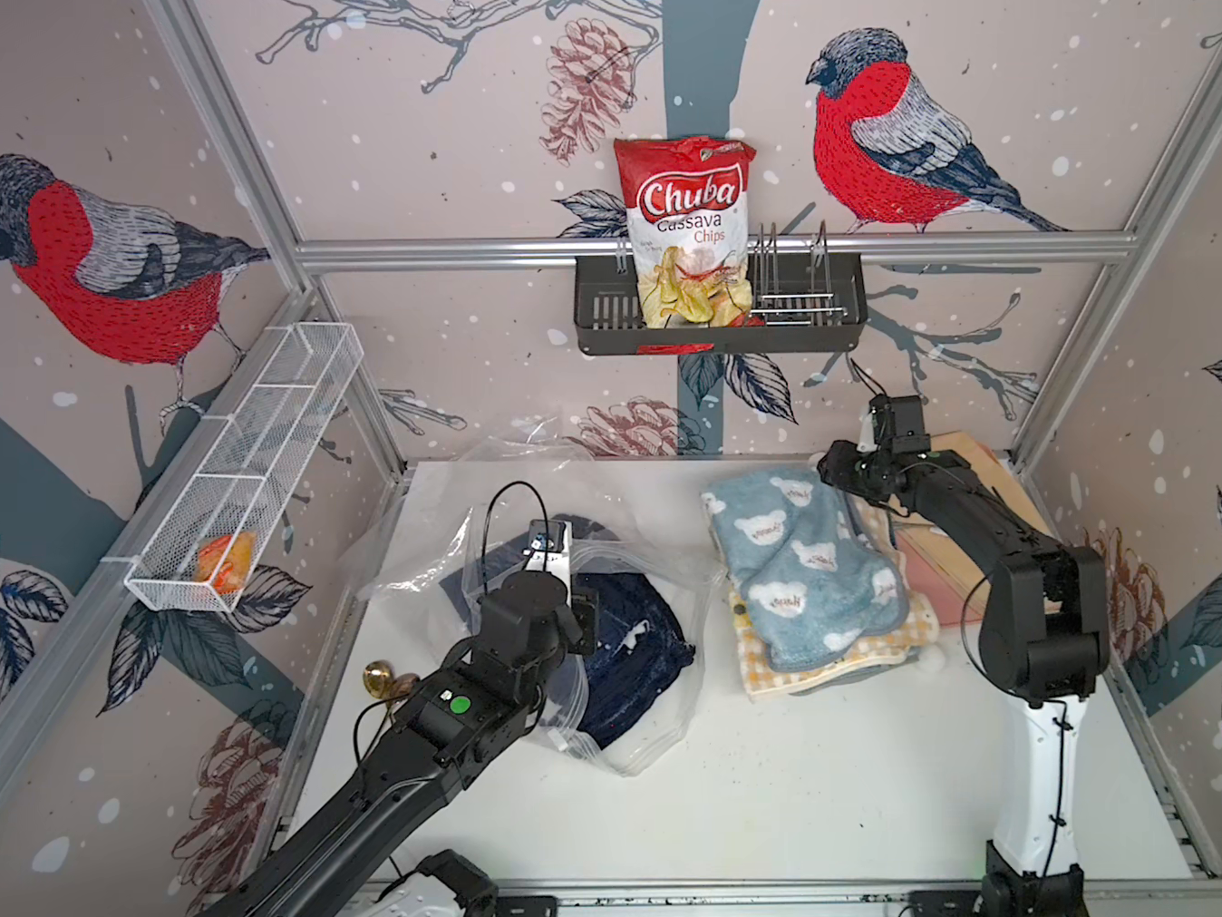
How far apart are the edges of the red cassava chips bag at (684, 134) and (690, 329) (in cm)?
23.7
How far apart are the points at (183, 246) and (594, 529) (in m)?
0.648
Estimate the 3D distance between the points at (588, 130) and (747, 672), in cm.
73.6
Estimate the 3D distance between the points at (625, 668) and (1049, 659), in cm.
54.3
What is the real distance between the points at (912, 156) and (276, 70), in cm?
80.6
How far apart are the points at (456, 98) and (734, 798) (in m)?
0.954
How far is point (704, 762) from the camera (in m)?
0.876
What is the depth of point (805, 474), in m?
1.034
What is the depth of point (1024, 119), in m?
0.852
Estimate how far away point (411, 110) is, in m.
0.834
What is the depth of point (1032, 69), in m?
0.810
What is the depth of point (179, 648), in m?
0.756
